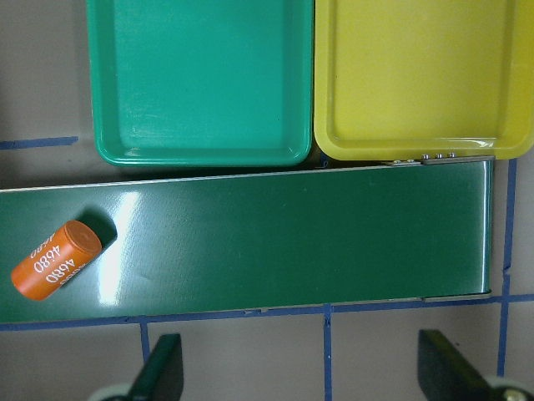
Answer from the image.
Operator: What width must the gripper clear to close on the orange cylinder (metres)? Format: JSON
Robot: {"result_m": 0.046}
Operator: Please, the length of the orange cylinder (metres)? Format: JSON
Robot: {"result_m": 0.100}
